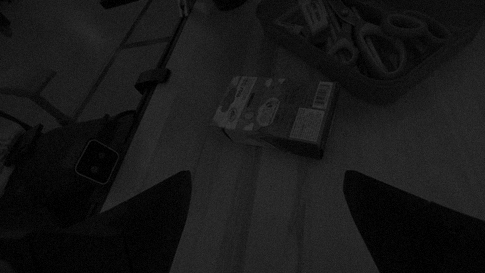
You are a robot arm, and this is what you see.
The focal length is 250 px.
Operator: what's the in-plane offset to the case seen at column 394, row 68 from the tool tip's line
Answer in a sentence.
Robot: Getting the TCP in line with the case seen at column 394, row 68 takes 13.5 centimetres to the right and 3.5 centimetres up.
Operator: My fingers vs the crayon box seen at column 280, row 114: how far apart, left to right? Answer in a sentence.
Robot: Lining my fingers up with the crayon box seen at column 280, row 114 takes a sideways move of 2.5 centimetres to the right.
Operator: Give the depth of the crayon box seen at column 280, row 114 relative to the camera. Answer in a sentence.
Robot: From the lens, the crayon box seen at column 280, row 114 is about 23.6 centimetres away.
